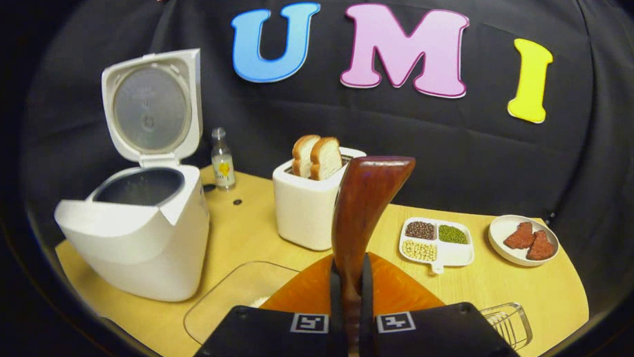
depth from camera for the spot at pixel (216, 248)
[millimeters]
401 millimeters
How far does the camera sit from the spot at pixel (514, 178)? [millimeters]
493 millimeters
Say which is more distant from the camera: the spot at pixel (350, 287) or the spot at pixel (518, 74).
the spot at pixel (518, 74)
What distance is the spot at pixel (199, 222) from the camera at? [millimeters]
345 millimeters
Hey, which is nearer the camera, the spot at pixel (333, 321) or the spot at pixel (433, 5)?
the spot at pixel (333, 321)
